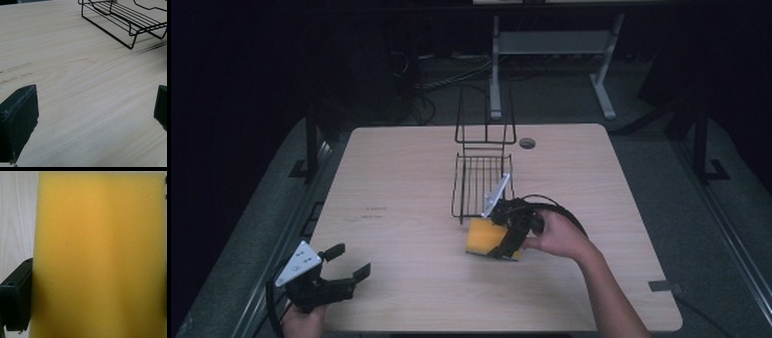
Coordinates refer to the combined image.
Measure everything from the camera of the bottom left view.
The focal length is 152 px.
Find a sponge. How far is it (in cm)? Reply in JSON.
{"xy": [99, 254], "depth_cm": 6.5}
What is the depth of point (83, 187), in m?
0.07
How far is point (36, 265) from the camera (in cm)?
6.9
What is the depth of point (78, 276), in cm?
6.5
